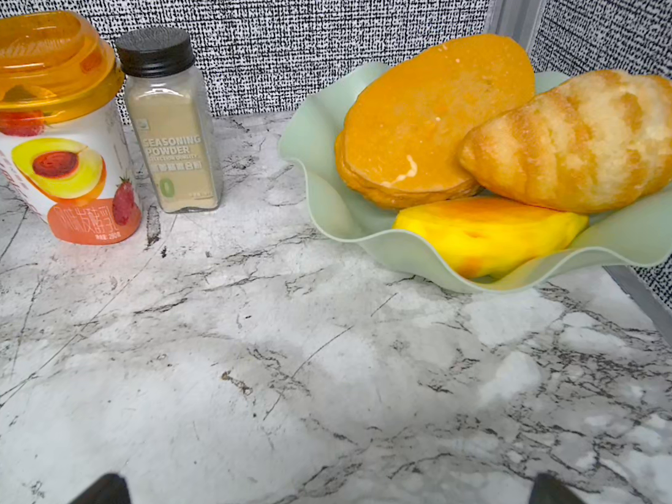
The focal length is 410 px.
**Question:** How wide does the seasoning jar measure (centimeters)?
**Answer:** 4.7cm

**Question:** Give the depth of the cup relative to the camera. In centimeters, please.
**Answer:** 21.6cm

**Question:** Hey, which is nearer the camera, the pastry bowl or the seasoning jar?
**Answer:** the pastry bowl

